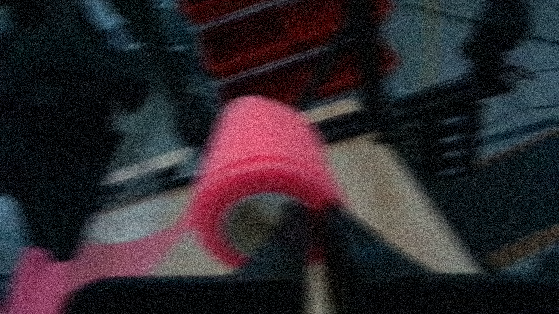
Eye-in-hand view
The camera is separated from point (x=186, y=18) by 168cm.
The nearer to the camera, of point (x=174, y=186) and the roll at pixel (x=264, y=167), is the roll at pixel (x=264, y=167).
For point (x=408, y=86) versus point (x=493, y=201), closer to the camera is point (x=493, y=201).
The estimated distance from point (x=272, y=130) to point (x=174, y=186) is 62cm.
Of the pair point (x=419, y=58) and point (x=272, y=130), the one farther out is point (x=419, y=58).
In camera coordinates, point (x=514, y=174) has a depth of 138cm.
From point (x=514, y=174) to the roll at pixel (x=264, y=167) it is 168cm.
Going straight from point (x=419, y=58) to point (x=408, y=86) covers 58cm.
